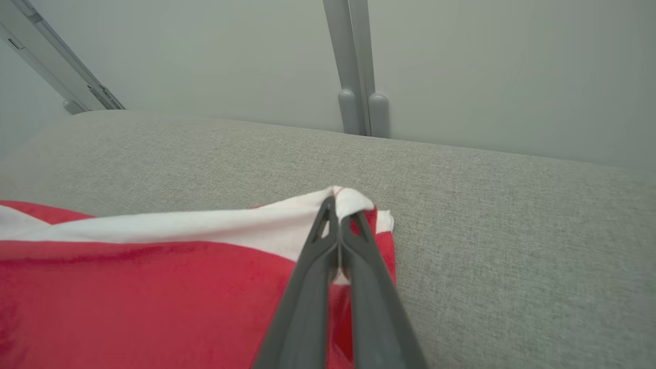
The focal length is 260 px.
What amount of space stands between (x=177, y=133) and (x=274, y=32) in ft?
0.906

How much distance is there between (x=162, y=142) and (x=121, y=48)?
555 mm

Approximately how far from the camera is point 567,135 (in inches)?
16.32

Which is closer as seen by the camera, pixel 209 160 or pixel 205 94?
pixel 209 160

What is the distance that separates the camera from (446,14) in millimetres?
355

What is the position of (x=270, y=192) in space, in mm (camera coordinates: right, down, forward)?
(-49, 8, 230)

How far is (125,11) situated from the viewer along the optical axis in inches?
22.17

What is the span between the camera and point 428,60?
41.2cm

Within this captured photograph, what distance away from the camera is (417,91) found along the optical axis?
1.501 ft

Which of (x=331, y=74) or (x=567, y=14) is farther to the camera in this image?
(x=331, y=74)

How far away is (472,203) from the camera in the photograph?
0.193m

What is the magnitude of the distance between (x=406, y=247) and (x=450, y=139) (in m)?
0.398

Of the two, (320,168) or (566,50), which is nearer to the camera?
(320,168)

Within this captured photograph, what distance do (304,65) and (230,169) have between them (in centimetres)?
33.3

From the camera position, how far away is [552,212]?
0.178 metres

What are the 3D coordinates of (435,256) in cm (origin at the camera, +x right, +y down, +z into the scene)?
(7.0, 4.6, 16.9)

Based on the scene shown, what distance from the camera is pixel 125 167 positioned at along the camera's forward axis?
29.4 cm

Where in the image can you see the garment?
(123, 289)
